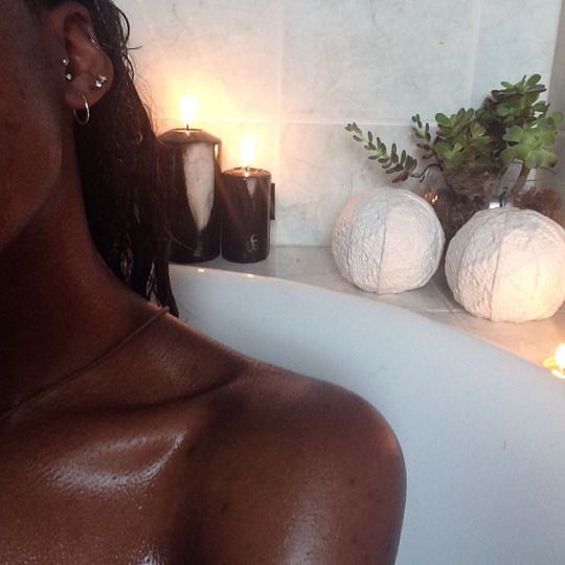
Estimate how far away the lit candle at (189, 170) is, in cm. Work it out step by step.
Opposite edges: (185, 97), (202, 262)
True span ≈ 24.5 cm
Span in pixels = √((202 - 185)² + (262 - 97)²) = 166 px
Focal length ≈ 780 px
Depth = focal length × true span / span in pixels = 780 × 24.5 / 166 = 115.1 cm
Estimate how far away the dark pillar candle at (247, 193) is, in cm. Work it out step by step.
Opposite edges: (247, 137), (250, 263)
True span ≈ 19.0 cm
Span in pixels = √((250 - 247)² + (263 - 137)²) = 126 px
Depth = focal length × true span / span in pixels = 780 × 19.0 / 126 = 117.6 cm
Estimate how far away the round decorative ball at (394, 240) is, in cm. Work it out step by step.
Opposite edges: (331, 240), (444, 240)
True span ≈ 15.7 cm
Span in pixels = 444 - 331 = 113 px
Depth = focal length × true span / span in pixels = 780 × 15.7 / 113 = 108.4 cm
